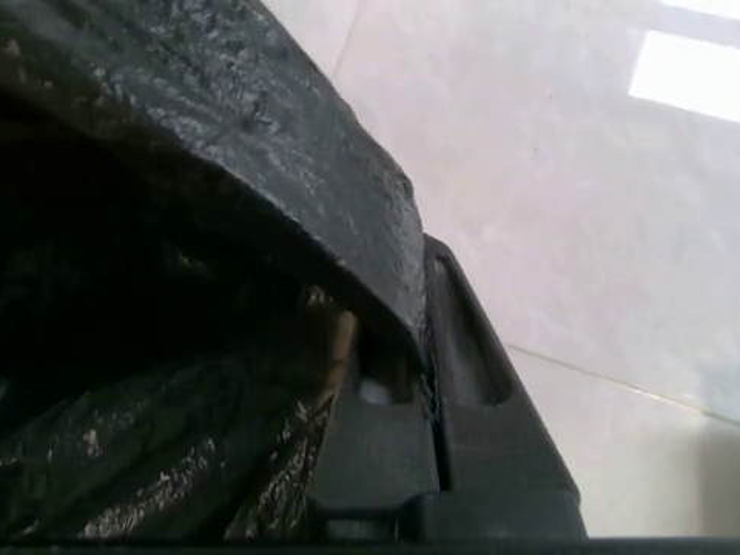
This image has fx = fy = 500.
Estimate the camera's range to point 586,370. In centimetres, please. 34.7 centimetres
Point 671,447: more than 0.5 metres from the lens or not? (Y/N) N
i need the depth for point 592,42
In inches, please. 14.5 inches
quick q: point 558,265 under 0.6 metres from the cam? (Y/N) Y
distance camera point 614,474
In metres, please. 0.337 metres
